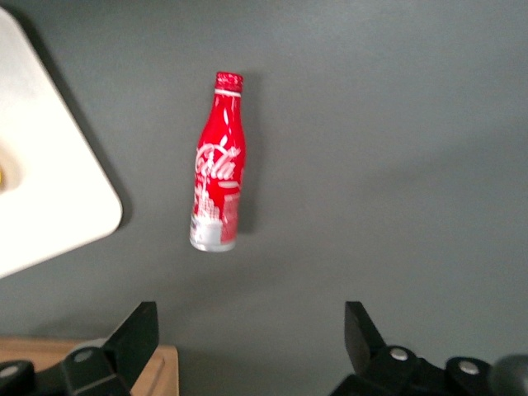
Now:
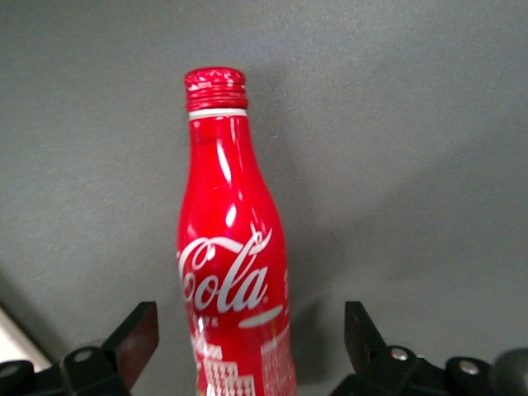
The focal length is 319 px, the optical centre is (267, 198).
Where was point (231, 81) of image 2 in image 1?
[236, 81]
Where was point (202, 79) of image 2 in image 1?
[224, 77]
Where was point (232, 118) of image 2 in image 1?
[233, 97]
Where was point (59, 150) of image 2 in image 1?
[144, 88]
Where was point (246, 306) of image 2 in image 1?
[223, 178]
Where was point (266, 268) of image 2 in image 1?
[234, 164]
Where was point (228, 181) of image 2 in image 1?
[226, 124]
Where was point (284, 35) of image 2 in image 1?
[267, 58]
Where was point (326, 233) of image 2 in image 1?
[267, 159]
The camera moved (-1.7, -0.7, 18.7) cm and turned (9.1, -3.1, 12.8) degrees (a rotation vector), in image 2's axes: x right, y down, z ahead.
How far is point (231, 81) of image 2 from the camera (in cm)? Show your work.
In image 1: (236, 81)
Lens distortion: small
Without the rotation = (236, 81) rotated by (-9.1, 3.1, -12.8) degrees = (236, 143)
Parallax in y = 143 − 81 = 62 px
Pixels from centre = 143 − 198 = -55 px
Depth = (focal length × move down − pixels from centre × move ahead) ÷ parallax = (319 × (-0.7) − (-55) × 18.7) ÷ 62 = (-223.3 − (-1028.5)) ÷ 62 = 805.2 ÷ 62 = 13.0 cm
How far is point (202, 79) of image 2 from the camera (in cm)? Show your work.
In image 1: (224, 77)
Lens distortion: small
Without the rotation = (224, 77) rotated by (-9.1, 3.1, -12.8) degrees = (224, 142)
Parallax in y = 142 − 79 = 63 px
Pixels from centre = 142 − 198 = -56 px
Depth = (focal length × move down − pixels from centre × move ahead) ÷ parallax = (319 × (-0.7) − (-56) × 18.7) ÷ 63 = (-223.3 − (-1047.2)) ÷ 63 = 823.9 ÷ 63 = 13.1 cm
